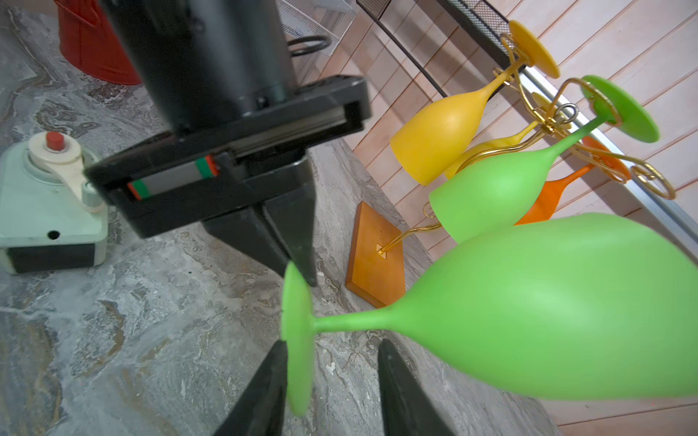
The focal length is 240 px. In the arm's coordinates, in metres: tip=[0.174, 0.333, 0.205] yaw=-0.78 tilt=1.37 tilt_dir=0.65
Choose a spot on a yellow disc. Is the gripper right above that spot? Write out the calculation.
Yellow disc: at (524, 38)
Going straight down, the gripper lands at: (300, 377)
Error right in the image ~ 0.118 m
Error up in the image ~ 0.252 m
Image right, in the arm's axes = (cos(yaw), sin(yaw)) = (cos(-0.78), sin(-0.78)) = (0.711, -0.703)
Image up, in the arm's axes = (-sin(yaw), cos(yaw)) = (0.703, 0.711)
Move = error right * image right + error up * image up = 0.118 * (0.711, -0.703) + 0.252 * (0.703, 0.711) = (0.261, 0.096) m
Target = tip + move = (0.174, 0.333) + (0.261, 0.096) = (0.435, 0.429) m
Length of the move = sqrt(0.261**2 + 0.096**2) = 0.278 m
Lined up (within 0.02 m)? 0.278 >= 0.02, so no
